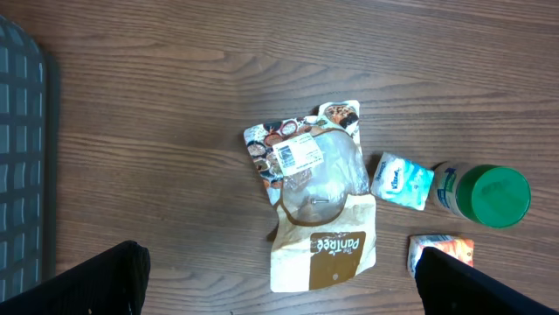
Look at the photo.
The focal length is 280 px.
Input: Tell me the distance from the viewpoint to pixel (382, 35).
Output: 14.3 in from the camera.
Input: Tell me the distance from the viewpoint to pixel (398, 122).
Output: 14.6 in from the camera.
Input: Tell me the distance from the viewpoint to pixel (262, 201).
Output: 14.5 in from the camera.
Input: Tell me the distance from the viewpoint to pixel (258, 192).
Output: 14.4 in from the camera.
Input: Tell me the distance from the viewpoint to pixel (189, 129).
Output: 14.1 in from the camera.
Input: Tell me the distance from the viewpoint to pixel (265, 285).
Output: 14.7 in from the camera.
